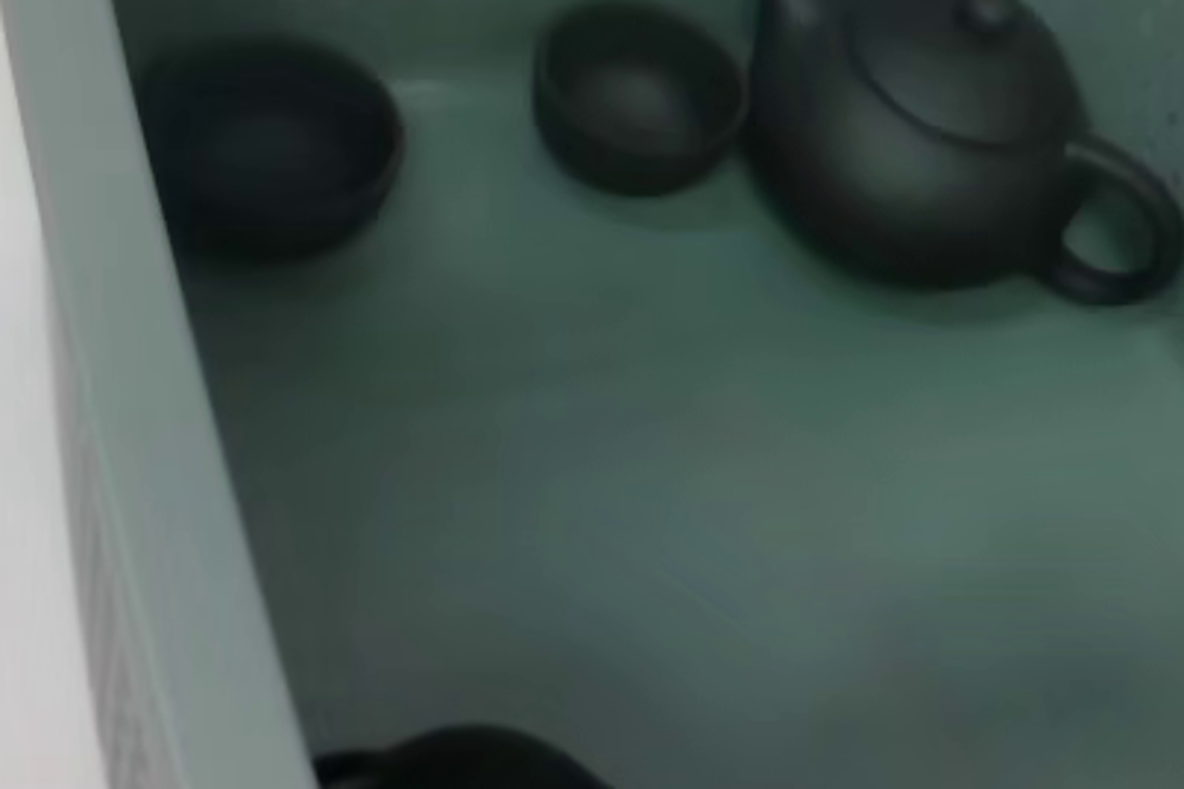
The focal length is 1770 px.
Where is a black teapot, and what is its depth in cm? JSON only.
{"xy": [918, 136], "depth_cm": 37.8}
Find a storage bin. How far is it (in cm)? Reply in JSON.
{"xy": [983, 620], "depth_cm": 36.1}
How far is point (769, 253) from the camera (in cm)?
40.2
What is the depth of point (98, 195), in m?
0.173
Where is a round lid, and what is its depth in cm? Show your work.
Position in the image: (959, 54)
Opposite edges: (852, 22), (1077, 91)
Size in the image = √((1077 − 852)² + (91 − 22)²) = 235 px
Real size ≈ 5.4 cm
Depth = focal length × real size ÷ size in the image = 1770 × 5.4 ÷ 235 = 40.7 cm
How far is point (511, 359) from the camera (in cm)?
36.5
